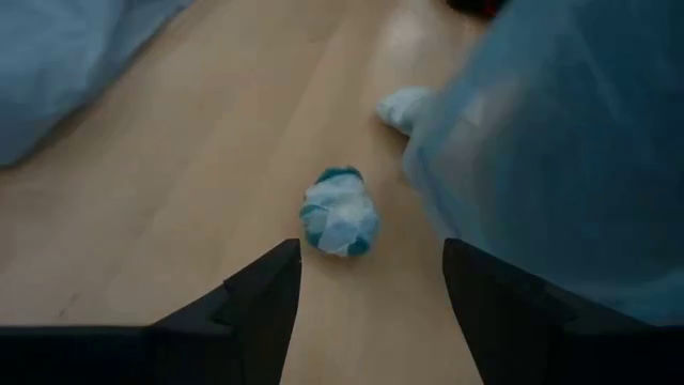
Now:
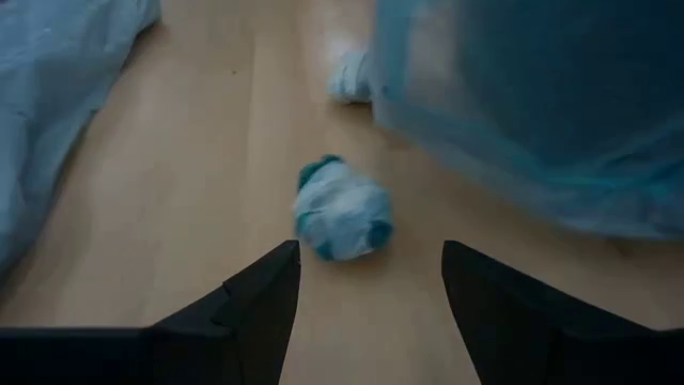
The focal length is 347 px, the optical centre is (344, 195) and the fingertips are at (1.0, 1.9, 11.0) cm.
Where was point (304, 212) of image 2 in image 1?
[313, 204]
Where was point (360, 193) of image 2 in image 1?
[361, 212]
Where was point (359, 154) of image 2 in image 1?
[376, 177]
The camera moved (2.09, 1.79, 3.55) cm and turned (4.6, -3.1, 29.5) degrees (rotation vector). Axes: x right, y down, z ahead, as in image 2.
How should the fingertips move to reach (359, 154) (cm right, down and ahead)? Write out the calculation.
Match in image 1: (376, 177)
Lens distortion: small
Corrected for the turn = (376, 177) rotated by (-4.6, 3.1, -29.5) degrees = (388, 185)
Shift in y = 185 - 154 = 31 px
Pixels from centre = 185 - 195 = -10 px
Depth = (focal length · move down - pixels from centre · move ahead) / shift = (347 · 1.79 - (-10) · 3.55) / 31 = (621.13 - (-35.5)) / 31 = 656.63 / 31 = 21.2 cm
Right of the camera = (x - centre x) · depth / focal length = (359 - 344) · 21.2 / 347 = 0.9 cm
Down from the camera = (y - centre y) · depth / focal length = (154 - 195) · 21.2 / 347 = -2.5 cm
Offset = (right, down, depth) - fingertips = (0.9, -2.5, 21.2) - (1.0, 1.9, 11.0) = (-0.1, -4.4, 10.2) cm
Between the fingers? no
